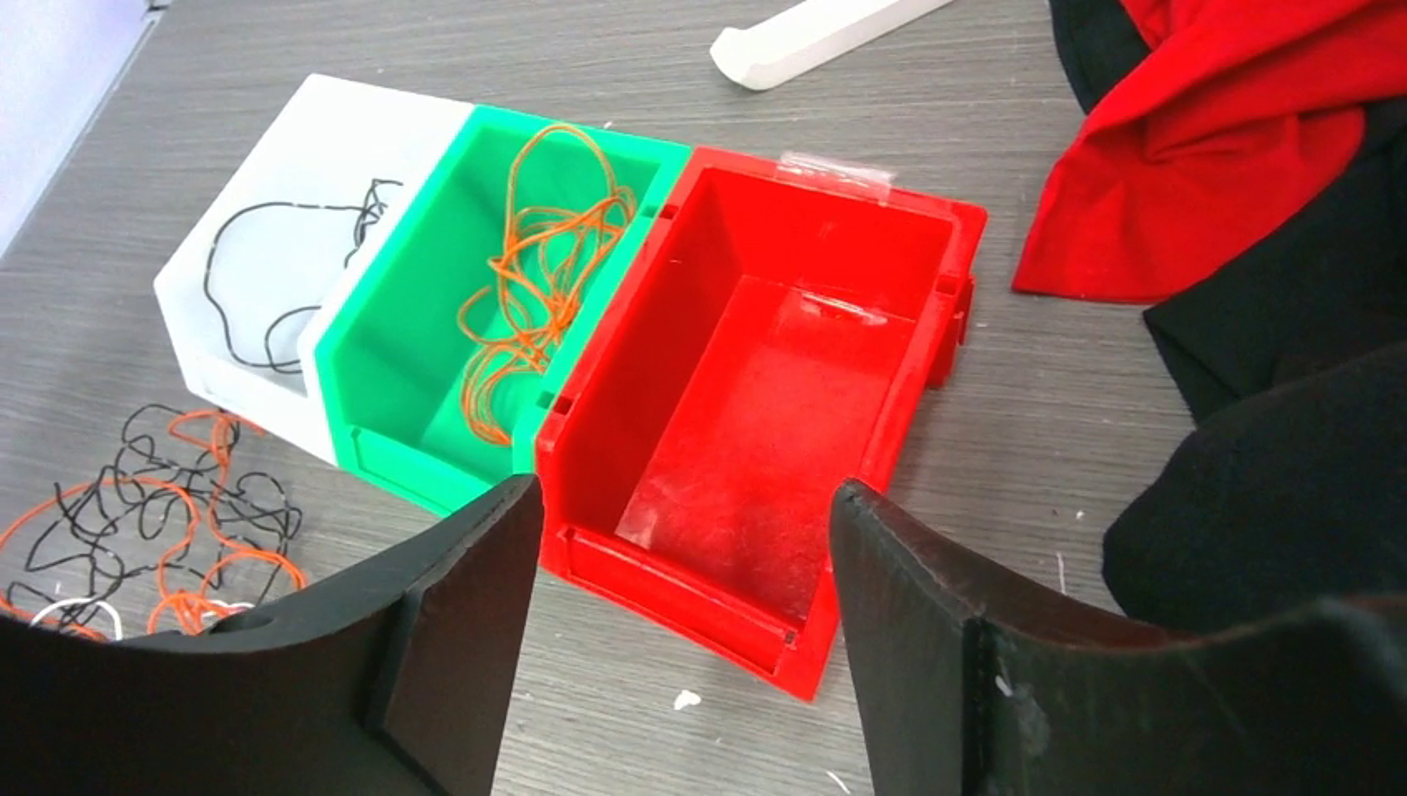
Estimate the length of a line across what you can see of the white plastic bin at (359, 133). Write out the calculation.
True span ≈ 18.3 cm
Edge pixels: (230, 409), (356, 83)
Span in pixels = √((356 - 230)² + (409 - 83)²) = 350 px
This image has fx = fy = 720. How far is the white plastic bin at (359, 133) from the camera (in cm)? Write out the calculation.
Distance = focal length × true span / span in pixels = 720 × 18.3 / 350 = 37.6 cm
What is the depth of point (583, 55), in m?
0.457
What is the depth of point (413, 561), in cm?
9.7
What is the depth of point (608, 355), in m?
0.271
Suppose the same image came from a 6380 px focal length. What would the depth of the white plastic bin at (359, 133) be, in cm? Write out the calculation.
Distance = focal length × true span / span in pixels = 6380 × 18.3 / 350 = 333.6 cm
